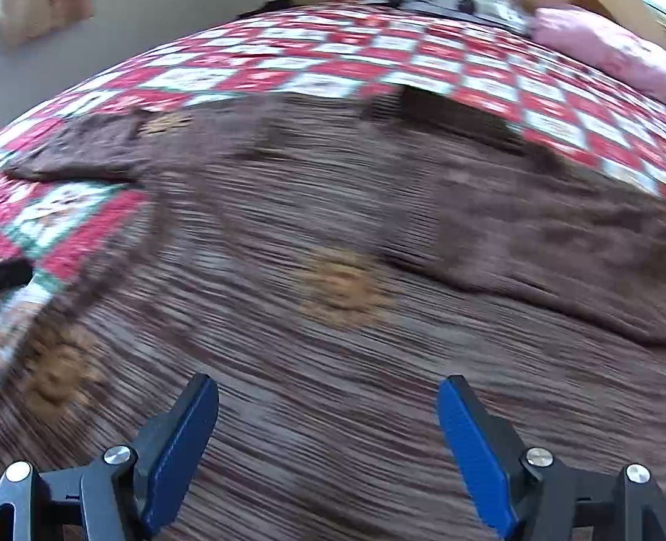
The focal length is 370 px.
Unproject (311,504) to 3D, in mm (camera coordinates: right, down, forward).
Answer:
(-8, 84, 116)

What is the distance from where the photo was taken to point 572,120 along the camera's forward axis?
16.46 inches

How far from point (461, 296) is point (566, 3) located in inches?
63.16

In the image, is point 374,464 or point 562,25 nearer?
point 374,464

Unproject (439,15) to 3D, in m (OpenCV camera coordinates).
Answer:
(0.383, -0.910, 1.062)

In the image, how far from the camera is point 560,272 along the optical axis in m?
0.196

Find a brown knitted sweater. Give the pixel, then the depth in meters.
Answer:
(323, 302), 0.185 meters

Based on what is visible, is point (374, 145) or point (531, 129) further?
point (531, 129)

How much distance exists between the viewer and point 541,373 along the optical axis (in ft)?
0.496

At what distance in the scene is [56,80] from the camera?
3.299 ft

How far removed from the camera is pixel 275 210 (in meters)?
0.234

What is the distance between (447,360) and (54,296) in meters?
0.218

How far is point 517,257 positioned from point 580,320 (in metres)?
0.055

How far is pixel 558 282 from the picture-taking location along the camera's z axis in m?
0.191

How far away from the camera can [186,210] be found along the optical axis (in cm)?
23.1

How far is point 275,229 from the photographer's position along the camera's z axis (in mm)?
221

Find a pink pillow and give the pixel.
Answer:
[608,47]

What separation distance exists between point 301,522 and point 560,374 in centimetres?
13.2

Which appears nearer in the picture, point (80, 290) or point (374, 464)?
point (374, 464)
